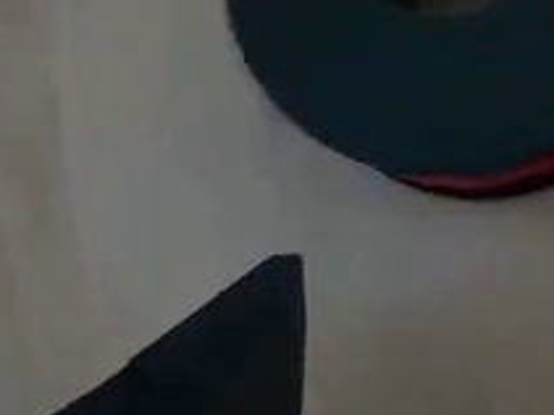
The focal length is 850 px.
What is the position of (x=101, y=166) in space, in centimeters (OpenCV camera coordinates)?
(-3.4, -0.8, 17.1)

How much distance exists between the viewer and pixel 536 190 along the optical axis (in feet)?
0.452

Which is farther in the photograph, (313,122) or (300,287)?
(313,122)

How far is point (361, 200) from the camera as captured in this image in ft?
0.492

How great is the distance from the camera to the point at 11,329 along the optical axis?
175mm

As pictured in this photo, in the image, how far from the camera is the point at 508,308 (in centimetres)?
13.8

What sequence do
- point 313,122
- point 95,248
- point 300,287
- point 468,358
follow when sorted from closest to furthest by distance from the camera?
1. point 300,287
2. point 313,122
3. point 468,358
4. point 95,248

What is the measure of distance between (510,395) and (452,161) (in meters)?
0.048

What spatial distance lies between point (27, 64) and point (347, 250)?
79 mm

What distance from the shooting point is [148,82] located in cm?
16.9

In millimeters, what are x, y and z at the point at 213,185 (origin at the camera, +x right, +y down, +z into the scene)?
(-11, -4, 161)

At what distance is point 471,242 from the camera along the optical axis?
142 mm

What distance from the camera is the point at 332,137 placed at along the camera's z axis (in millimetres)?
115

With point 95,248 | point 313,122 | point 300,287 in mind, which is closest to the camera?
point 300,287

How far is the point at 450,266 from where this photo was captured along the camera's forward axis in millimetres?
143

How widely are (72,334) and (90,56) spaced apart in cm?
5.4

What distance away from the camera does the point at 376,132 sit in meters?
0.113

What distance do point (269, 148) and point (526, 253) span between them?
5.0cm

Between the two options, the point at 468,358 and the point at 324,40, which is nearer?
the point at 324,40

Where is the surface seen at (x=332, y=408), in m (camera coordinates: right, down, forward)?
(0.010, 0.034, 0.148)

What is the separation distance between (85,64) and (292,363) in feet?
0.344

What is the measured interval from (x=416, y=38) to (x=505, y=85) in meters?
0.014

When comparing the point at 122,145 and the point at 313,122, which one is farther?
the point at 122,145
